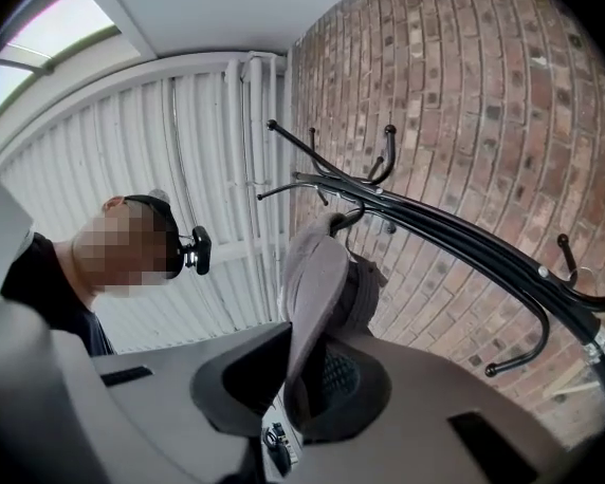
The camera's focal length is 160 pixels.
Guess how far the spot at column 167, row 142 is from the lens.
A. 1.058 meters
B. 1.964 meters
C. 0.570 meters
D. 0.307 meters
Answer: A
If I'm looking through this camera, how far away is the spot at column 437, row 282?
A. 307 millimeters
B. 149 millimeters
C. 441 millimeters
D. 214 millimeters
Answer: C
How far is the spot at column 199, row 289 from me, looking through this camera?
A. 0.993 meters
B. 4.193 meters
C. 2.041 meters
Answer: C
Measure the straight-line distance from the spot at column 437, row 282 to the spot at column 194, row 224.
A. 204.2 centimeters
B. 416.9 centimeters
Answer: A
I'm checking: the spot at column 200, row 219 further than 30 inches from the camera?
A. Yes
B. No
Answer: A
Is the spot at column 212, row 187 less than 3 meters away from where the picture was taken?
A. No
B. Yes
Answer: B
